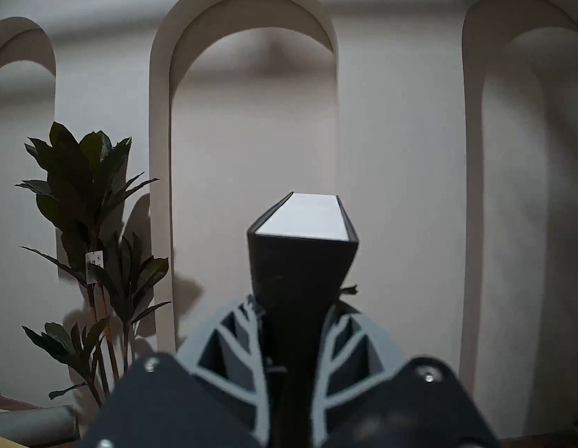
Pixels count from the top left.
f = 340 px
**Question:** Are the camera and the spot at pixel 258,73 separated by more than 3 metres?
**Answer:** no

**Question:** Which of the two, the spot at pixel 460,280 or the spot at pixel 308,171, is further from the camera?
**Answer:** the spot at pixel 308,171

**Question:** Guess how far the spot at pixel 443,310 is from the lens. Roughly is fine.
**Answer:** ~1.3 metres

**Question:** what is distance of the spot at pixel 478,147 to the camera
Roughly is fine.
**Answer:** ~1.4 metres

**Question:** What's the straight distance from the spot at pixel 443,310 over to the spot at pixel 258,73? Roughly is fine.
**Answer:** ~1.3 metres

**Question:** In this picture, how far from the camera is the spot at pixel 346,66? Roughly is fine.
**Answer:** ~1.3 metres

**Question:** Find the distance between the spot at pixel 394,269 and the camera. Roughly is fine.
**Answer:** ~1.3 metres

